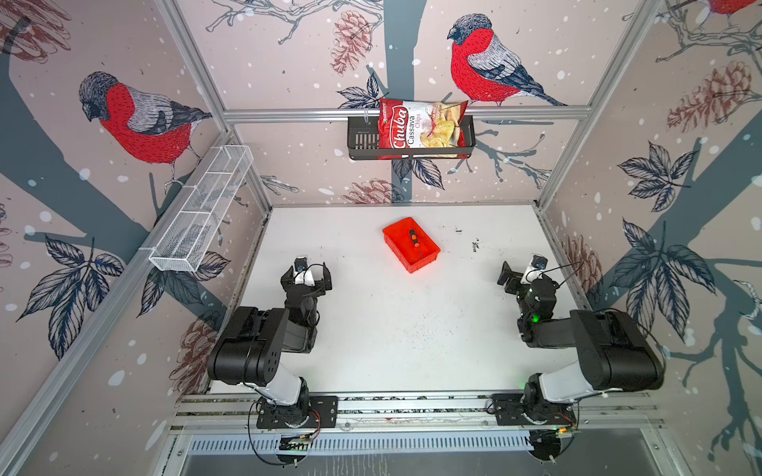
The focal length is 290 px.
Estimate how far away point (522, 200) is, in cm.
128.1
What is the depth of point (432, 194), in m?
1.244
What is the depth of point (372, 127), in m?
0.932
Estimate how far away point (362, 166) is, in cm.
114.0
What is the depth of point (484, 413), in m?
0.757
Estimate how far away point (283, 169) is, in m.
1.138
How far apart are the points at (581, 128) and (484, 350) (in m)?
0.804
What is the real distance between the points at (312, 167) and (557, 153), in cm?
93.7
